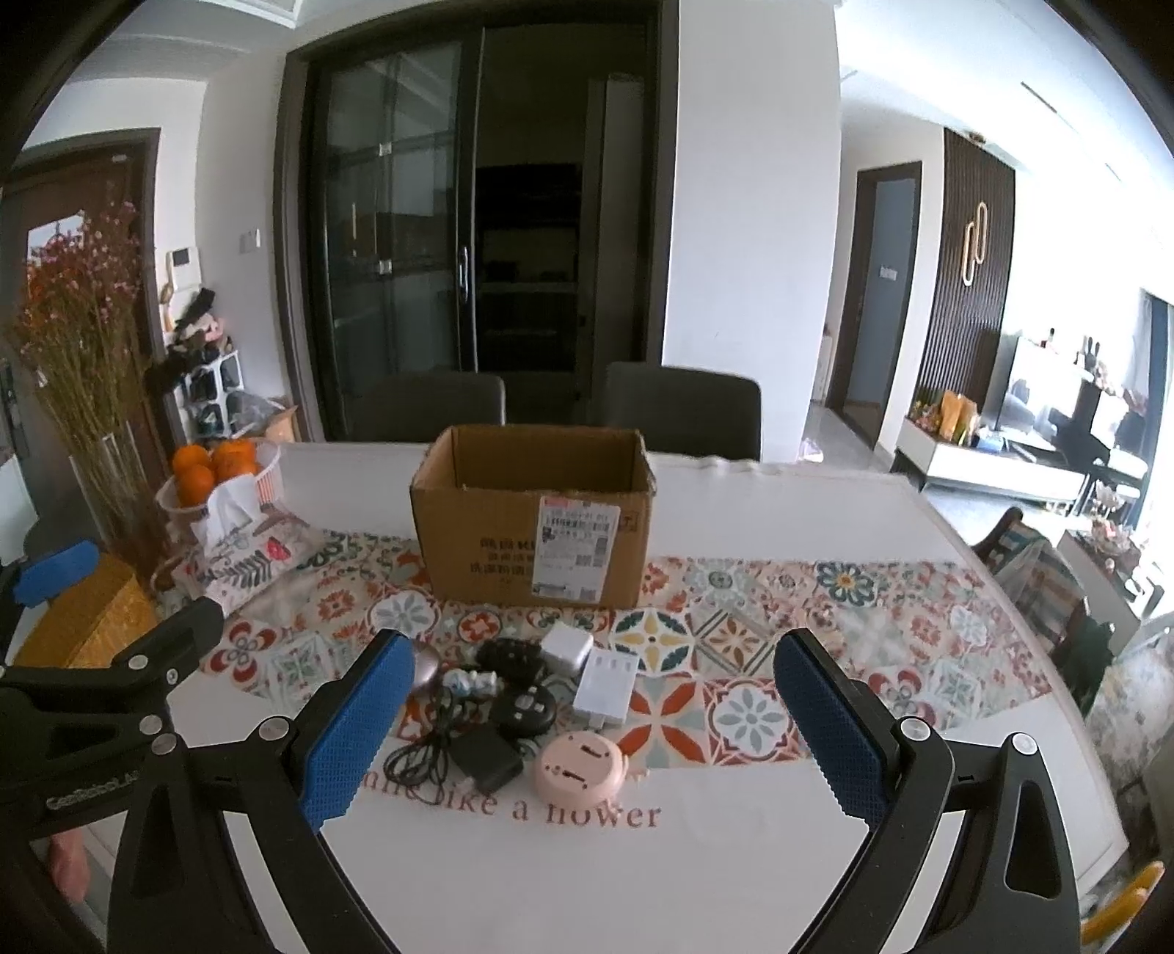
How wide is the box at x=533, y=514, so I know how far to open the claw?
Options: 0.11 m | 0.24 m
0.24 m
Depth to the worktop at x=771, y=507, please.
Options: 0.71 m | 0.23 m | 0.40 m | 1.24 m
0.71 m
Depth of the box at x=533, y=514 from the viewer?
Options: 0.43 m | 2.04 m | 4.45 m | 0.93 m
0.43 m
